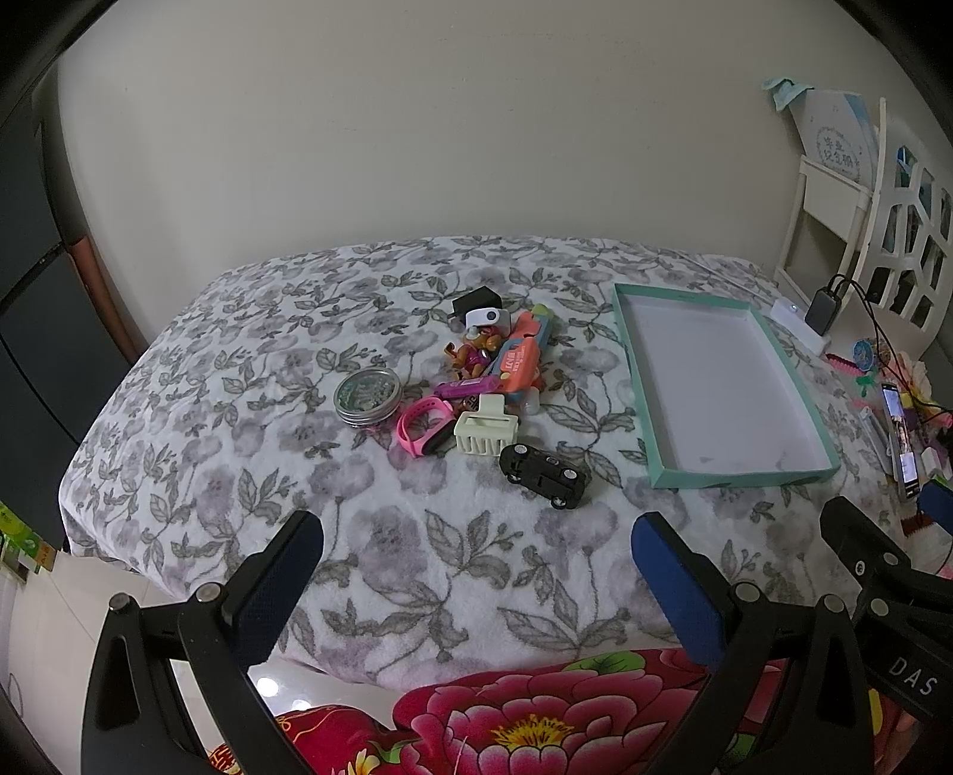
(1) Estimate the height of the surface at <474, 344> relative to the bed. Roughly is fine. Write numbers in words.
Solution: twenty-five millimetres
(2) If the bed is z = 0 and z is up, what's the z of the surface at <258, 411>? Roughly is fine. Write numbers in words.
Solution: zero millimetres
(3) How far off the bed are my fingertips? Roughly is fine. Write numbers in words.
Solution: one hundred forty-eight millimetres
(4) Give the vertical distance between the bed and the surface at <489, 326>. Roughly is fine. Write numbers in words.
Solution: thirty-five millimetres
